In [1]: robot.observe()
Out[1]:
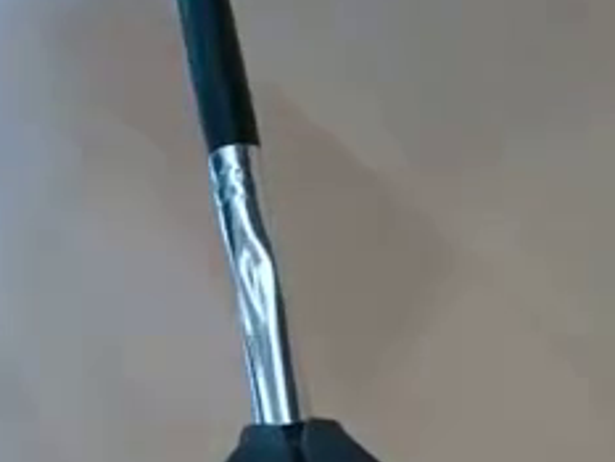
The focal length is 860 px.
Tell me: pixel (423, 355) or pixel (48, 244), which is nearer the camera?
pixel (423, 355)

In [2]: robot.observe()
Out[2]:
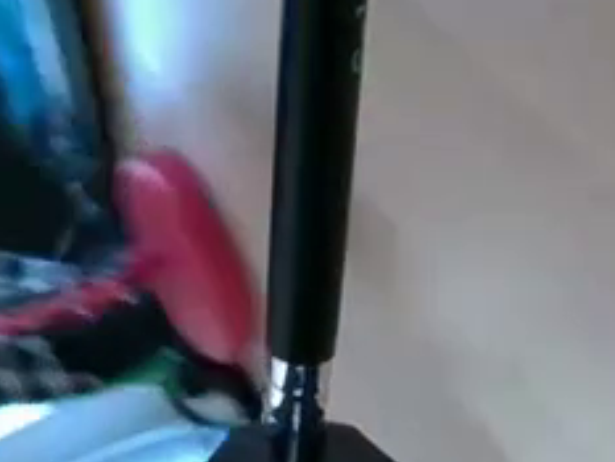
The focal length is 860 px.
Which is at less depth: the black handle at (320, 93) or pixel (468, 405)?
black handle at (320, 93)

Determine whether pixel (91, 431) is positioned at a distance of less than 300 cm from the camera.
No.

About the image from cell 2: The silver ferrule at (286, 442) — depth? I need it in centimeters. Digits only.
9.5

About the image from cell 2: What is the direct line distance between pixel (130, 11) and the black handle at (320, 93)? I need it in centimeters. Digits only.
44.0

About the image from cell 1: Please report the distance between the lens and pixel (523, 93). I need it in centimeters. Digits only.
16.3

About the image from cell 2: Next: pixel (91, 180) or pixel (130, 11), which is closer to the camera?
pixel (130, 11)

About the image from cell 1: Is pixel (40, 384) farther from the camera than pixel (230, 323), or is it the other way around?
pixel (40, 384)

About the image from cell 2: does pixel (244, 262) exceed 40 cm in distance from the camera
Yes.

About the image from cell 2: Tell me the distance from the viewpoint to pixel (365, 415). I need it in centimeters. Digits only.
43.3

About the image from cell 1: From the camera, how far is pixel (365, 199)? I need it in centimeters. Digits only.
18.7

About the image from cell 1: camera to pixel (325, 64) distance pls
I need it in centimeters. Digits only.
19.7

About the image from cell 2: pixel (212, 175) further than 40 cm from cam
Yes.

